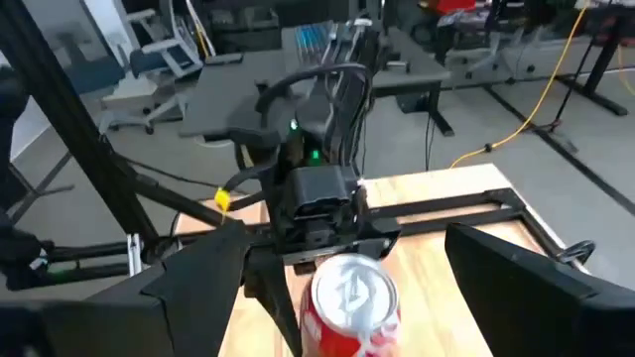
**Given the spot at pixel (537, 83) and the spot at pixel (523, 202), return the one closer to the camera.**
Of the spot at pixel (523, 202) and the spot at pixel (537, 83), the one nearer the lens is the spot at pixel (523, 202).

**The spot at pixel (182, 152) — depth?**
The distance from the camera to the spot at pixel (182, 152) is 2.41 m.

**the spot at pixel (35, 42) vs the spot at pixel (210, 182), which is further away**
Of the spot at pixel (35, 42) and the spot at pixel (210, 182), the one sitting further away is the spot at pixel (210, 182).

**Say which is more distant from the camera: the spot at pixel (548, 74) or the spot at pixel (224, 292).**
Of the spot at pixel (548, 74) and the spot at pixel (224, 292), the camera is farther from the spot at pixel (548, 74).

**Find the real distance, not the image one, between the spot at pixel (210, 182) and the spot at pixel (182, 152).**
The straight-line distance between the spot at pixel (210, 182) and the spot at pixel (182, 152) is 0.50 m.

